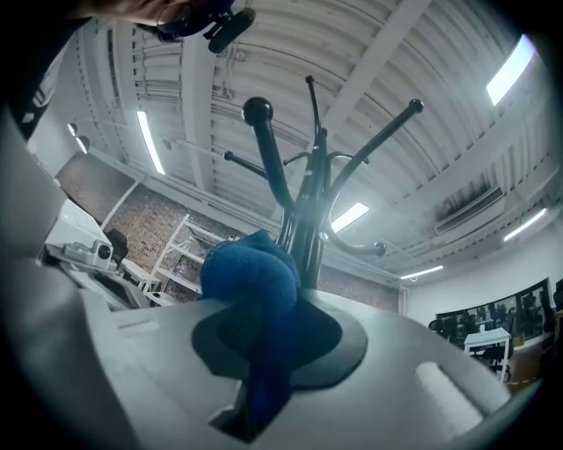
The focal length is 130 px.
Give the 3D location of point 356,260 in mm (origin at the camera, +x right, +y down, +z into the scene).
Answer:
(1757, 918, 2936)

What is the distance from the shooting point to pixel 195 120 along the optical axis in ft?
4.034

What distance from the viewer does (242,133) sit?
1.593 m

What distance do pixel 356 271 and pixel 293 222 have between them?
399.5 cm

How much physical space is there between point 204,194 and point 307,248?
111.92 inches

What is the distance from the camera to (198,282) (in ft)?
6.794

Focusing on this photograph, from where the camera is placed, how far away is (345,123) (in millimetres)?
1197

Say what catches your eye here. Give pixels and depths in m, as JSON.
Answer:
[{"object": "cloth", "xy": [250, 280], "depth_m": 0.081}]

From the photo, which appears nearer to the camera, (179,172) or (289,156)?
(289,156)

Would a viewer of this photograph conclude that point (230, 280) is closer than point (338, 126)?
Yes

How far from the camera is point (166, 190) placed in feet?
8.219

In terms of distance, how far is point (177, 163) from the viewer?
2241mm

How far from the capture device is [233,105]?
4.232ft

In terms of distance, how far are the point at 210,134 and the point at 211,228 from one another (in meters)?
1.787

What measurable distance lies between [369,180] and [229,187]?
256.9 centimetres

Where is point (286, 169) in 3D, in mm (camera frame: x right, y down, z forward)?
(32, -815, 1937)

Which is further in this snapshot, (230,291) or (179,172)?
(179,172)

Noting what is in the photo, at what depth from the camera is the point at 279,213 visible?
2545mm
